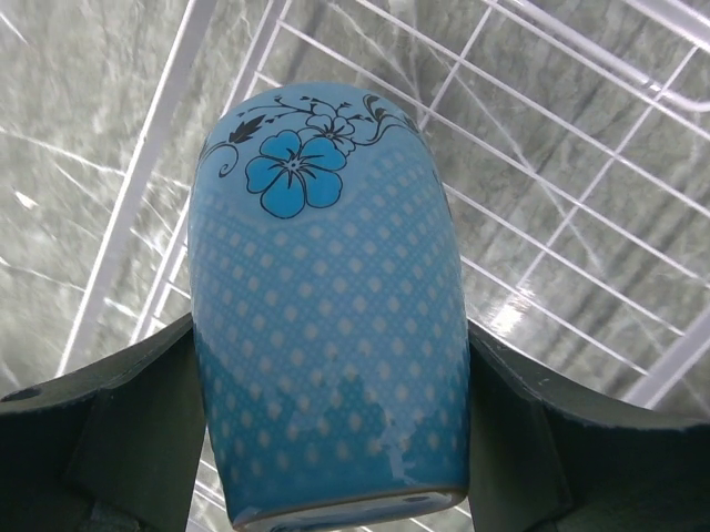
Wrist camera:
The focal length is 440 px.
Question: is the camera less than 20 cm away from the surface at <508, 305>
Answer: No

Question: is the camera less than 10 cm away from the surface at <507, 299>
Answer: No

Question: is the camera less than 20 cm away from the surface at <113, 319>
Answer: No

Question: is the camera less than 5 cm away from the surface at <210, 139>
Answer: No

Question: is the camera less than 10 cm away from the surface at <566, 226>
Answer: No

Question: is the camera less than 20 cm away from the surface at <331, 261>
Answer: Yes

